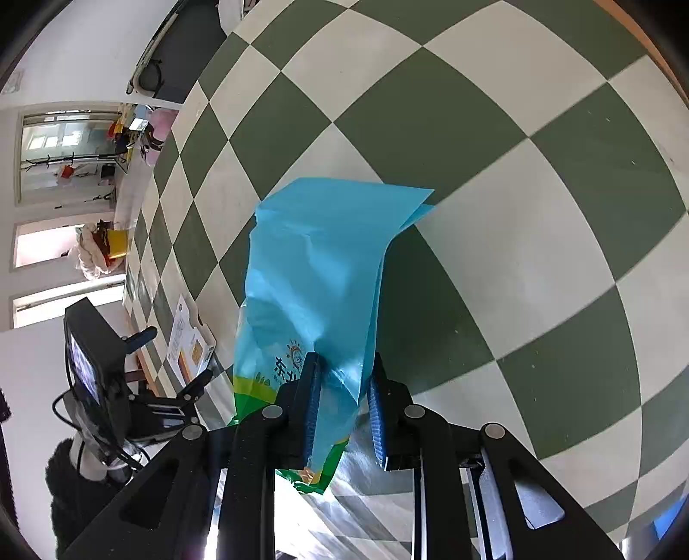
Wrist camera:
Say the depth of point x=495, y=259. Give it in cm. Round it. Digits only. -> 10
Say the depth of point x=416, y=346. Give it in cm. Round it. Digits only. -> 13
Say the depth of point x=386, y=128. Give it in cm. Round it. Digits only. -> 12
Say the depth of point x=425, y=402. Give it in cm. Round it. Digits only. -> 13
Say the depth of point x=434, y=419. Give it in cm. Round it. Digits only. -> 7
Say the depth of point x=355, y=178. Give it in cm. Round it. Digits only. -> 13
how far between point x=386, y=128 and point x=434, y=419
Give it in cm. Round it. Digits only. -> 13
